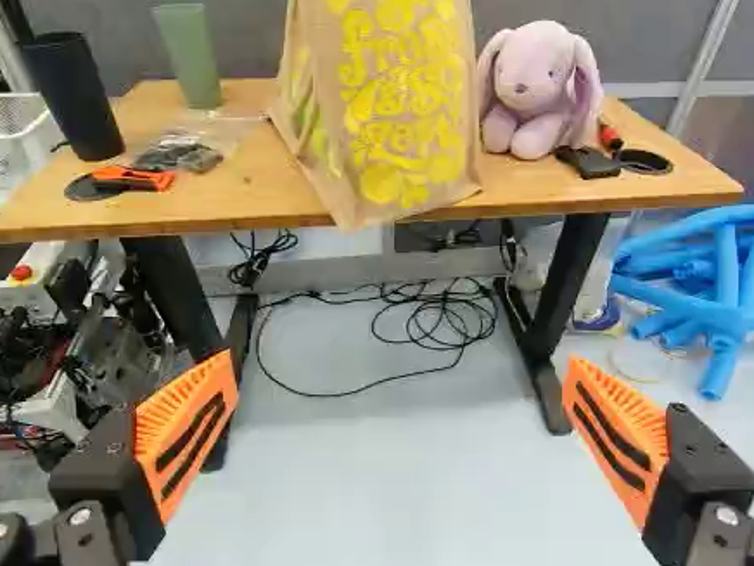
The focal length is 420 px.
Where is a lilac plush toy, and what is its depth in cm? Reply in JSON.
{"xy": [538, 68], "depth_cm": 59.3}
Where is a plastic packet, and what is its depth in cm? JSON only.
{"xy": [199, 141], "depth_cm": 66.0}
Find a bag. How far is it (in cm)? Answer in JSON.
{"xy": [376, 106], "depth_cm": 45.5}
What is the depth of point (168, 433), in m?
0.131
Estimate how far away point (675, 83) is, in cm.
116.7
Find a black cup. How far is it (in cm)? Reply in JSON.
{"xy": [57, 56], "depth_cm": 54.8}
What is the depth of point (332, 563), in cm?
85.3
